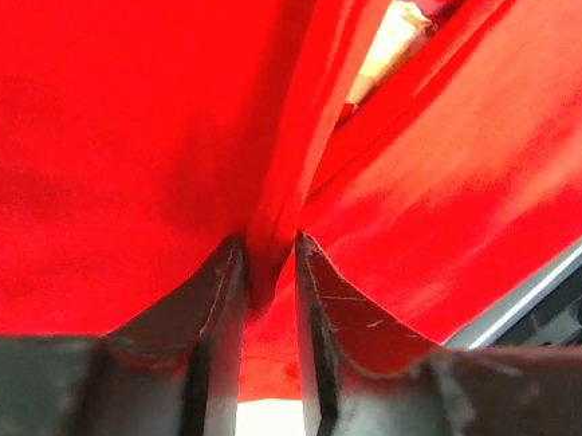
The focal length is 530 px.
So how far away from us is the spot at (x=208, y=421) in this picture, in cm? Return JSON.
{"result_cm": 6.3}
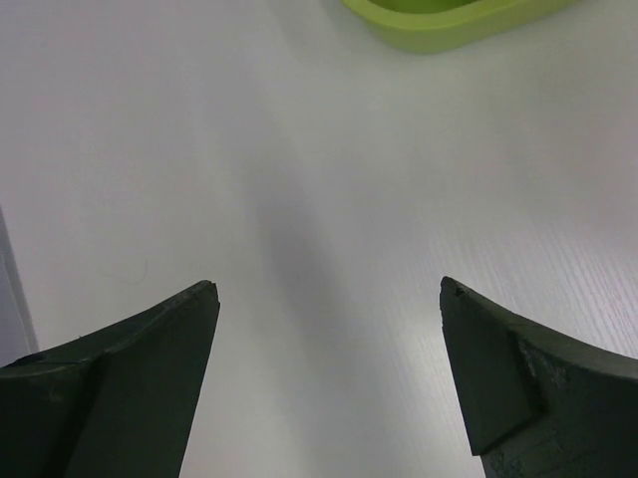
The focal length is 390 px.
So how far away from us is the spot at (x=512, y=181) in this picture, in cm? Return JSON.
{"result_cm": 26.1}
